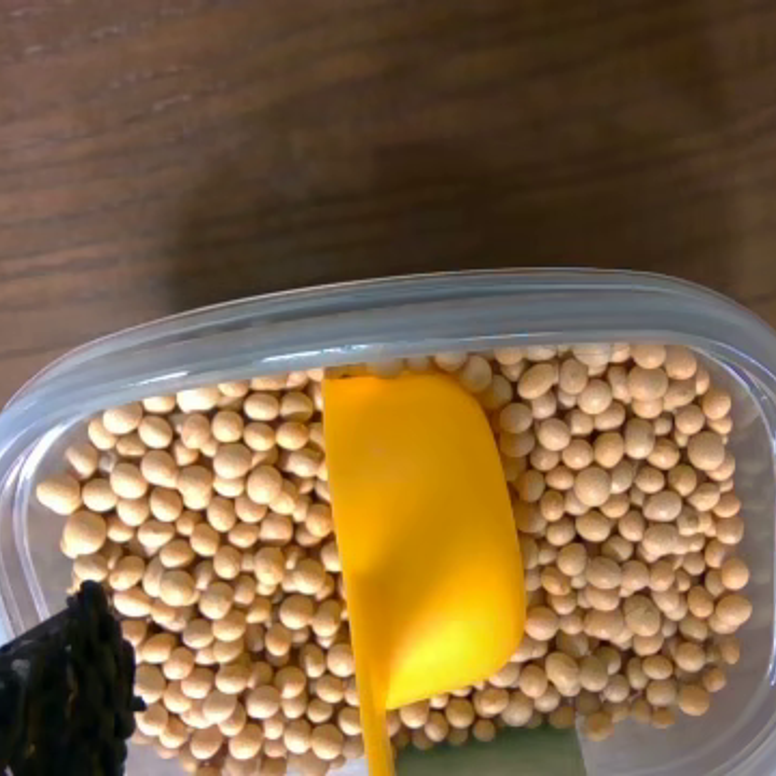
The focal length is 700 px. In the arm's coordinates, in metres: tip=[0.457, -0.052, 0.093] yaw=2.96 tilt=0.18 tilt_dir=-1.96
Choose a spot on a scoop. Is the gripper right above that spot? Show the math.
Scoop: at (419, 486)
Where the gripper would land: (445, 521)
Gap right in the image ≈ -0.004 m
Gap up in the image ≈ 0.007 m
Image right, in the arm's axes = (cos(yaw), sin(yaw)) = (cos(2.96), sin(2.96)) = (-0.984, 0.181)
Image up, in the arm's axes = (-sin(yaw), cos(yaw)) = (-0.181, -0.984)
Move = gap right × image right + gap up × image up = -0.004 × (-0.984, 0.181) + 0.007 × (-0.181, -0.984) = (0.003, -0.008) m
Goal = tip + move = (0.457, -0.052) + (0.003, -0.008) = (0.460, -0.060) m
Distance to move = √(0.003² + (-0.008)²) = 0.009 m
Lined up (within 0.02 m)? 0.009 < 0.02, so yes
